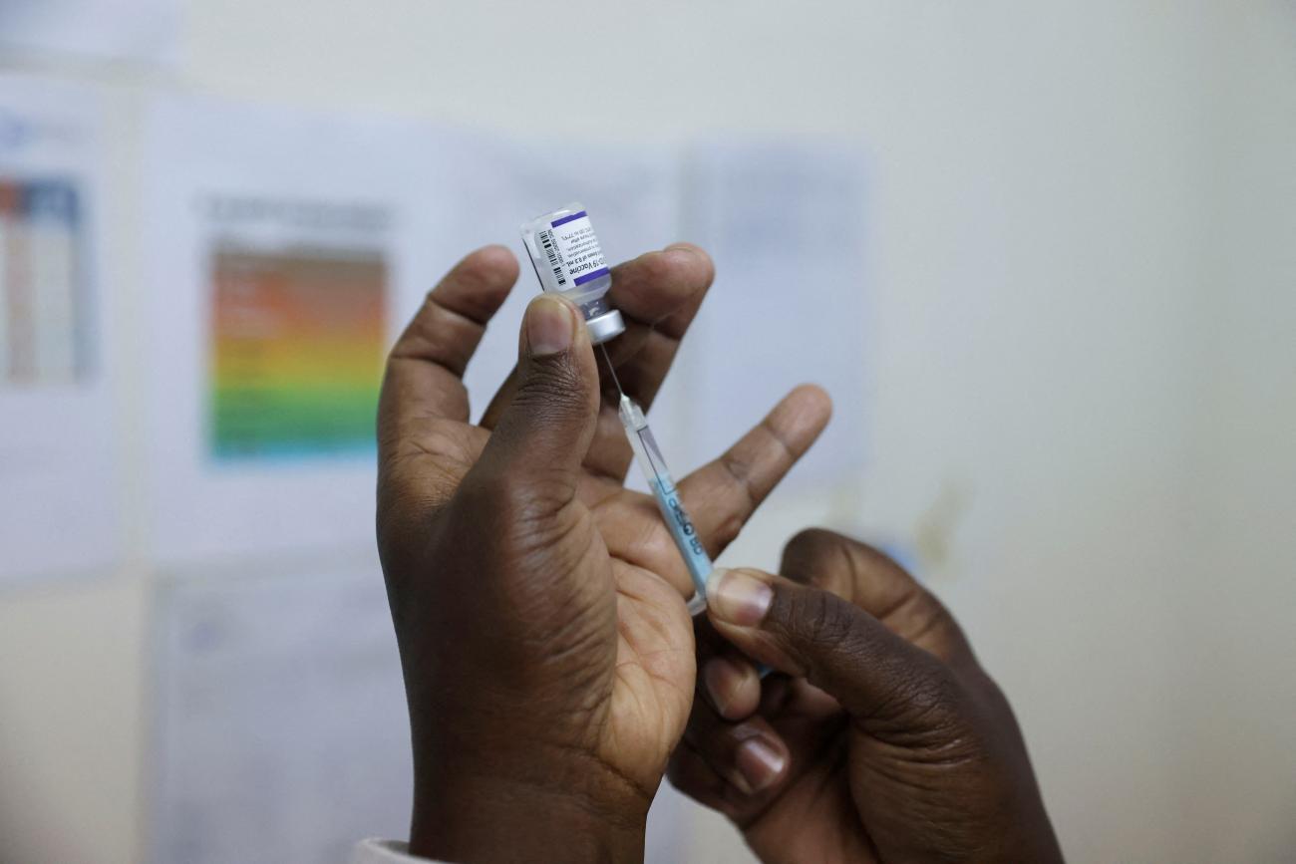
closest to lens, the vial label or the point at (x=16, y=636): The vial label
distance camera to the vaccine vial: 35.8 cm
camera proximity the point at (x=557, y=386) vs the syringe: The point at (x=557, y=386)
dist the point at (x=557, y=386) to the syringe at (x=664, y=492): 7.5 cm
